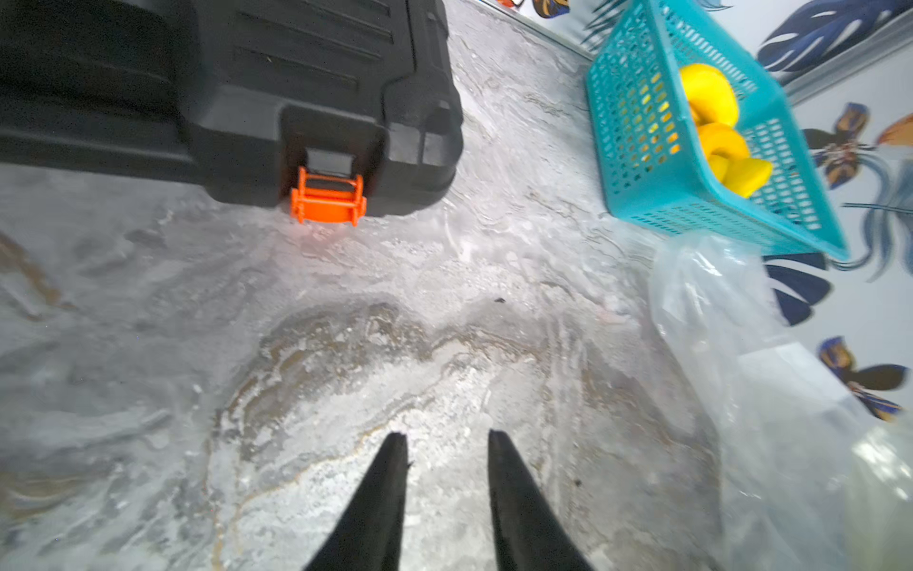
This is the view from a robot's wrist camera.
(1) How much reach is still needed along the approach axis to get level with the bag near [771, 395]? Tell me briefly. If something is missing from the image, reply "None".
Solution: Roughly 4.9 in.
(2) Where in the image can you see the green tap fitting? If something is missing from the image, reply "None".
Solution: None
